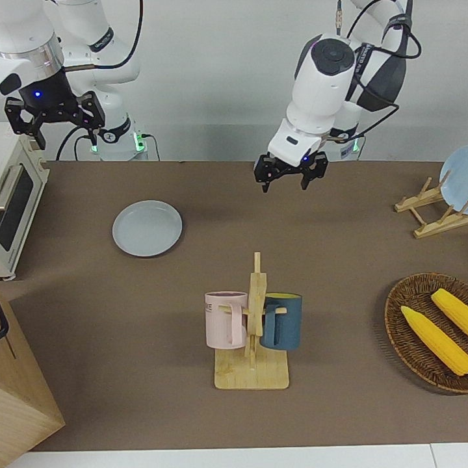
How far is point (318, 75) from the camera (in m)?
0.61
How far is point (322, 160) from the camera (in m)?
0.83
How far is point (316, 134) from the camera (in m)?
0.70
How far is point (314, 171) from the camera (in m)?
0.87
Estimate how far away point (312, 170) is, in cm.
87.4
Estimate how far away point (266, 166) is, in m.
0.80
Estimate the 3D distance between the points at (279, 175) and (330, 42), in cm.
28.2
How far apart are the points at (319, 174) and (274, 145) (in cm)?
19.6
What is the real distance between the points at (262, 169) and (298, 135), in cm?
12.5
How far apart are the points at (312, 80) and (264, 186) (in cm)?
29.5
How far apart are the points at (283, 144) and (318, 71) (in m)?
0.14
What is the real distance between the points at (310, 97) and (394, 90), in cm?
15.6
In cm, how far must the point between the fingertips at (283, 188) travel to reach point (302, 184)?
4.4
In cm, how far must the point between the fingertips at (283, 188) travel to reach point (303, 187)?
4.4
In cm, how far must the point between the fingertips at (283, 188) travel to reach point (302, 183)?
4.4
